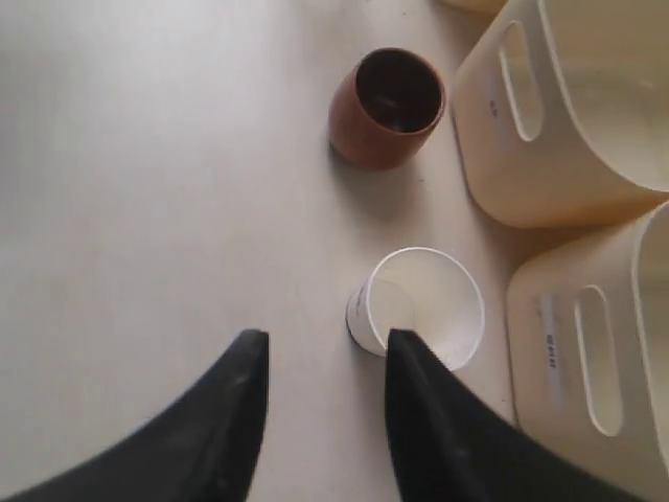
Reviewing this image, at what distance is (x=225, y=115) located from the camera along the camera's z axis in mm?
393

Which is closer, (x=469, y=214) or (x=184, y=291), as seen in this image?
(x=184, y=291)

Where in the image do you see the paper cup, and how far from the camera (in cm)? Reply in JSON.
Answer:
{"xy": [422, 307], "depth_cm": 36.4}

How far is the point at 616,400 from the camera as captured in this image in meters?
0.294

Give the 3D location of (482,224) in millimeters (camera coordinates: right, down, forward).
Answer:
(121, -4, 417)

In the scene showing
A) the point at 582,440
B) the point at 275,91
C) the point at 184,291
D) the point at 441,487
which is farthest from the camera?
the point at 275,91

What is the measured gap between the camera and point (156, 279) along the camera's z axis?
352 millimetres

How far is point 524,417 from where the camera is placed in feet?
1.241

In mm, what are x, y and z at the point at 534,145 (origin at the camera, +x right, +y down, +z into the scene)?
(124, -51, 319)

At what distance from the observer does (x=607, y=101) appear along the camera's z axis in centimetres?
48.0

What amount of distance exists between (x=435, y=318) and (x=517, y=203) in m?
0.101

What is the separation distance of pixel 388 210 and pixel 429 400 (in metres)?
0.321

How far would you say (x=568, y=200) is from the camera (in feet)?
1.081

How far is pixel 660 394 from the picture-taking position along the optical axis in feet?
1.362

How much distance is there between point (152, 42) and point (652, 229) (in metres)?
0.376

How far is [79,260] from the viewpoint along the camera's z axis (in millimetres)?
344

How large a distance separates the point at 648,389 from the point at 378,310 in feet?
0.551

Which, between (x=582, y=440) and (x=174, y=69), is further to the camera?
(x=174, y=69)
